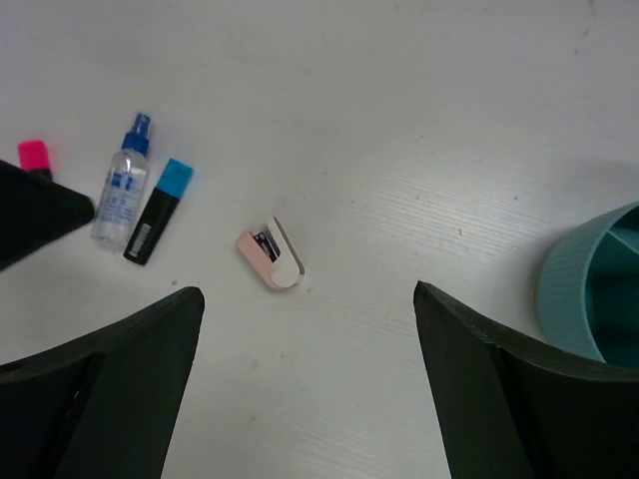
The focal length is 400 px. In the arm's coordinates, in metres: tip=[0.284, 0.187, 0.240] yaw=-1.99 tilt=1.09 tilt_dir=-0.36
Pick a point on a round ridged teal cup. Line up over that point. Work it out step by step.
Round ridged teal cup: pixel (599, 289)
Where the gripper would land: (343, 313)
Error right in the image ≈ 0.201 m
Error up in the image ≈ 0.014 m
Image right, in the arm's axes = (cos(yaw), sin(yaw)) = (cos(-1.99), sin(-1.99)) = (-0.407, -0.913)
Image up, in the arm's axes = (-sin(yaw), cos(yaw)) = (0.913, -0.407)
Move = error right × image right + error up × image up = 0.201 × (-0.407, -0.913) + 0.014 × (0.913, -0.407) = (-0.069, -0.189) m
Target = tip + move = (0.284, 0.187) + (-0.069, -0.189) = (0.215, -0.002) m
Distance to move = √((-0.069)² + (-0.189)²) = 0.201 m
Already lined up (within 0.02 m)? 0.201 ≥ 0.02, so no
